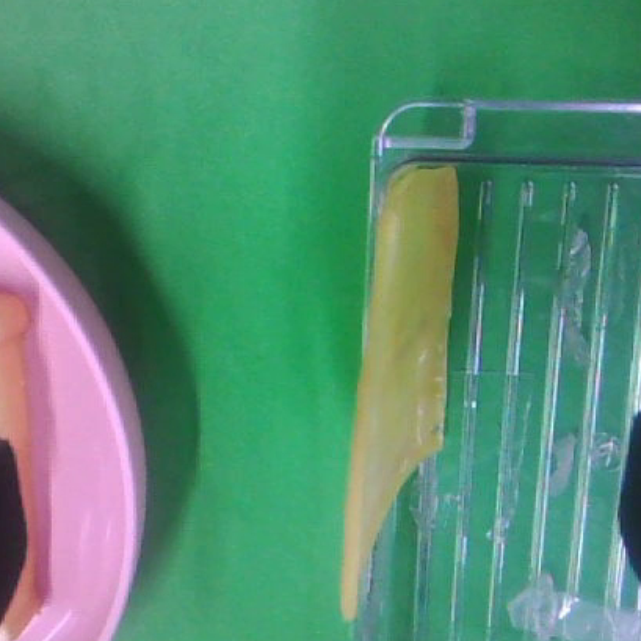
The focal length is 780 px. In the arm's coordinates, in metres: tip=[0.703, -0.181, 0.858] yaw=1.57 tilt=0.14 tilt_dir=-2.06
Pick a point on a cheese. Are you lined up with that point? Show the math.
Cheese: at (401, 354)
Where the gripper would land: (347, 271)
Gap right in the picture ≈ 0.016 m
Gap up in the picture ≈ -0.007 m
Picture right, in the arm's axes = (cos(yaw), sin(yaw)) = (cos(1.57), sin(1.57)) = (0.001, 1.000)
Picture up, in the arm's axes = (-sin(yaw), cos(yaw)) = (-1.000, 0.001)
Move = gap right × picture right + gap up × picture up = 0.016 × (0.001, 1.000) + (-0.007) × (-1.000, 0.001) = (0.007, 0.016) m
Target = tip + move = (0.703, -0.181) + (0.007, 0.016) = (0.710, -0.165) m
Length of the move = √(0.007² + 0.016²) = 0.017 m
Lined up (within 0.02 m)? 0.017 < 0.02, so yes
